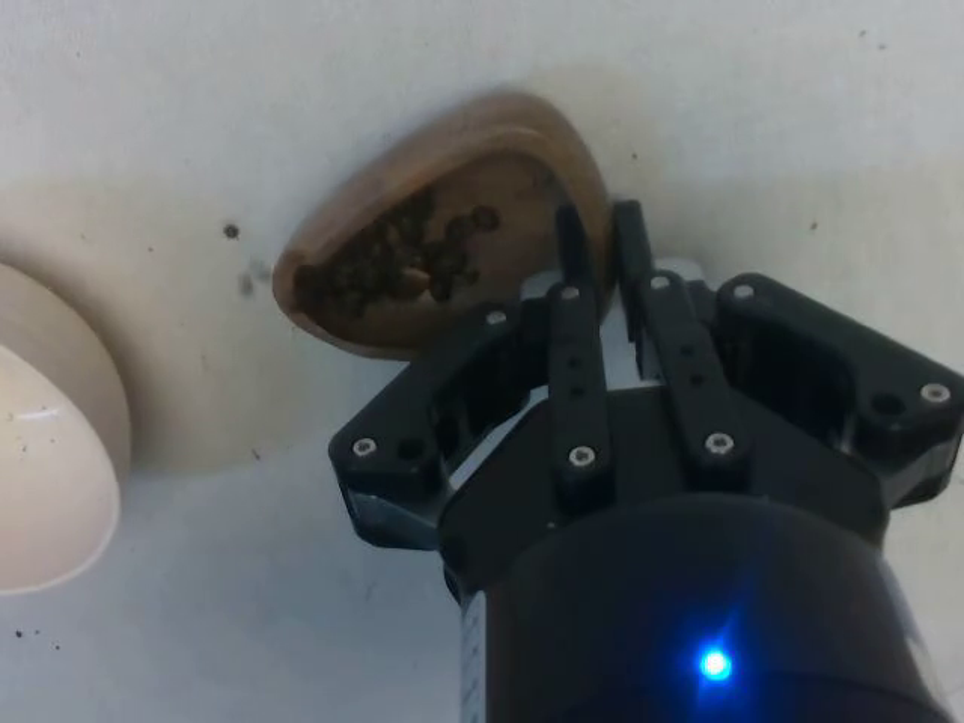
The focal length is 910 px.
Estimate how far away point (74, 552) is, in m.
0.291
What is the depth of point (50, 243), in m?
0.277
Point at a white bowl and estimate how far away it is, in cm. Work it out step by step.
Position in the image: (82, 473)
Opposite edges: (65, 305), (65, 579)
Apparent size = 579 - 305 = 274 px
True size ~ 8.7 cm
Distance = focal length * true size / apparent size = 910 * 8.7 / 274 = 28.9 cm
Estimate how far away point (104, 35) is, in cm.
23.7
